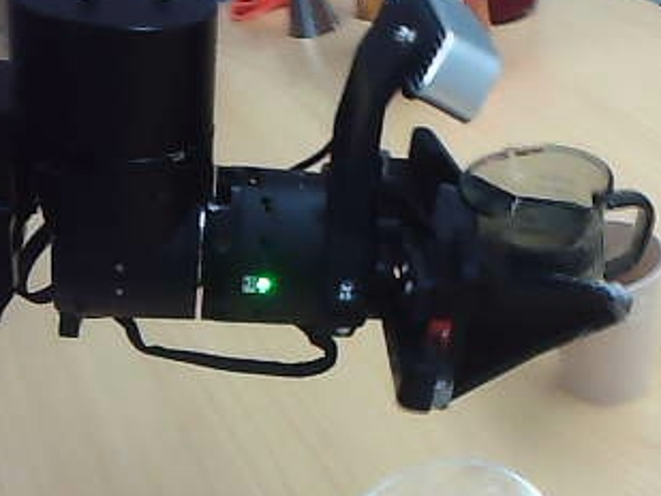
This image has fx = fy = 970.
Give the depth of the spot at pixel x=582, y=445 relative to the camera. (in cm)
54.2
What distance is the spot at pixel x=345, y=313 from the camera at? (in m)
0.341
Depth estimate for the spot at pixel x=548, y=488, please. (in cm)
52.4
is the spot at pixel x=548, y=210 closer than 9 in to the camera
no
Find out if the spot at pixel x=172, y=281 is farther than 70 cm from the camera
no
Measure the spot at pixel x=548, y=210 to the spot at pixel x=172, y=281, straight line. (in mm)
140
